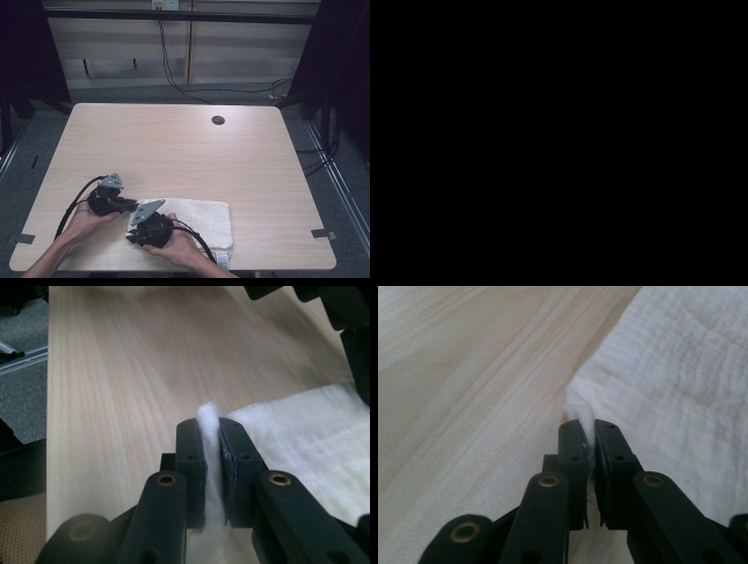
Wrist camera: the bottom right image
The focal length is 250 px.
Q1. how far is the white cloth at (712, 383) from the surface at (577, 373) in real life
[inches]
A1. I'd say 2.8 inches.

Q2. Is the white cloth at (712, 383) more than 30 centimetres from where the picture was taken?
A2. No

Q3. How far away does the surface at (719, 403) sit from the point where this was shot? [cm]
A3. 12.3 centimetres from the camera.

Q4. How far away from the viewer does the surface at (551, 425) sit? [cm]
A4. Somewhere near 11.8 centimetres.

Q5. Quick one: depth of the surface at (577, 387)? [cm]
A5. About 11.5 centimetres from the camera.

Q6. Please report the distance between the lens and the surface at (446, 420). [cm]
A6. That's 11.1 centimetres.

